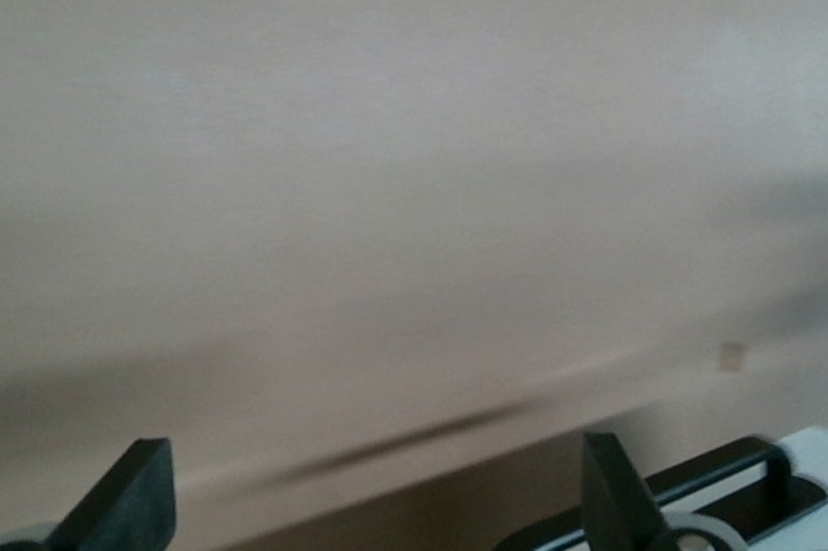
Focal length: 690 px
Compared with the jaws, is the handle @ [705, 482] on the left or the right? Reply in plain English. -> Relative to my fingers, the handle @ [705, 482] is on my right.
How far forward along the gripper's axis does the handle @ [705, 482] sit relative to the gripper's fingertips, in mm? Reply in plain English. -> For the fingertips to be even with the handle @ [705, 482], the arm must advance 165 mm.
